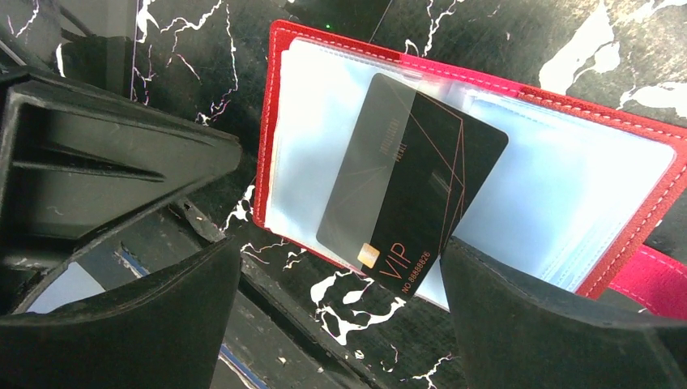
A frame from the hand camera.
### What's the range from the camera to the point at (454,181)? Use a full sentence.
The point at (454,181) lies at roughly 13.1 cm from the camera.

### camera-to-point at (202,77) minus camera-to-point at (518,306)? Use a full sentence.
Relative to the camera, the point at (202,77) is deeper than the point at (518,306) by 9.3 cm.

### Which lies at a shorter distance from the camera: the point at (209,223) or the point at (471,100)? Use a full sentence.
The nearer to the camera, of the point at (209,223) and the point at (471,100), is the point at (471,100).

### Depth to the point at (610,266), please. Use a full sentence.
From where the picture was taken, the point at (610,266) is about 12.9 cm away.

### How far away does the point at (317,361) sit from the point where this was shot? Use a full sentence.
The distance between the lens and the point at (317,361) is 23.4 cm.

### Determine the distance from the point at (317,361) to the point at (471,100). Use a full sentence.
The point at (317,361) and the point at (471,100) are 19.1 cm apart.

